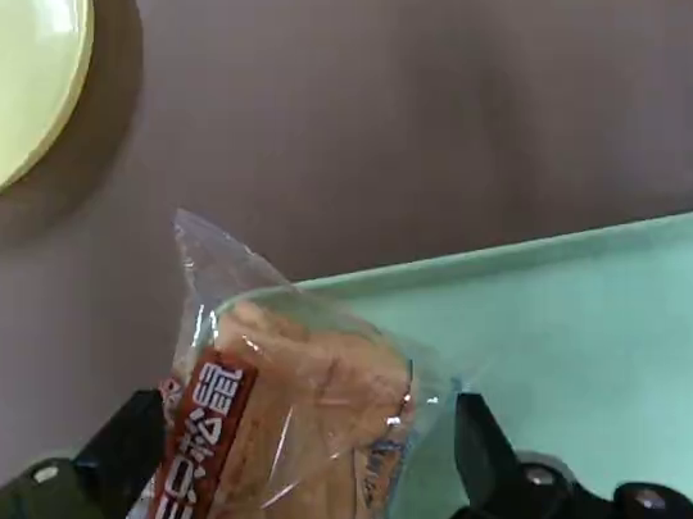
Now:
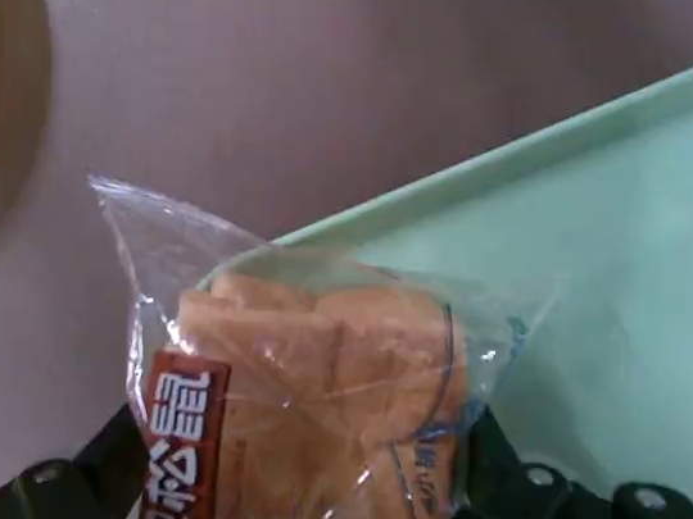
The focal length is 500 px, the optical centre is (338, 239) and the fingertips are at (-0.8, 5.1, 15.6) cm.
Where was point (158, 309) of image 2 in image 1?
[207, 316]
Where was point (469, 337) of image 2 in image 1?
[421, 384]
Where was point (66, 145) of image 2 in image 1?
[138, 154]
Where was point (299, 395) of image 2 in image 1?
[300, 399]
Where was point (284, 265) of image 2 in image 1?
[300, 304]
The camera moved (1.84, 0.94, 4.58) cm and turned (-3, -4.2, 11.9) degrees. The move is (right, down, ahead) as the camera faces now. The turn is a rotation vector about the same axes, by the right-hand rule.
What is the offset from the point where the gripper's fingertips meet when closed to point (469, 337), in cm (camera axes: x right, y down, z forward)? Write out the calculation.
Same point in image 1: (421, 384)
Lens distortion: small, but the shift is too small to rely on once the turn is undone
Depth by eye ~ 15.4 cm
Right of the camera = (x - centre x) * depth / focal length = (469 - 338) * 15.4 / 500 = 4.0 cm
Down from the camera = (y - centre y) * depth / focal length = (337 - 239) * 15.4 / 500 = 3.0 cm
From the fingertips = (right, down, depth) - fingertips = (4.0, 3.0, 15.4) - (-0.8, 5.1, 15.6) = (4.8, -2.1, -0.2) cm
Between the fingers? no
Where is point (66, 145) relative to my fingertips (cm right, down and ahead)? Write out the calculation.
Same point in image 1: (138, 154)
Lens distortion: small
Corrected for the turn = (138, 154) rotated by (3, 4.2, -11.9) degrees = (162, 168)
Disparity in x = 162 - 66 = 96 px
Pixels from centre = 162 - 338 = -176 px
Depth = (focal length * move right - pixels from centre * move ahead) / disparity = (500 * 1.84 - (-176) * 4.58) / 96 = (920 - (-806.08)) / 96 = 1726.08 / 96 = 18.0 cm
Right of the camera = (x - centre x) * depth / focal length = (66 - 338) * 18.0 / 500 = -9.8 cm
Down from the camera = (y - centre y) * depth / focal length = (145 - 239) * 18.0 / 500 = -3.4 cm
From the fingertips = (right, down, depth) - fingertips = (-9.8, -3.4, 18.0) - (-0.8, 5.1, 15.6) = (-9.0, -8.5, 2.4) cm
Between the fingers? no
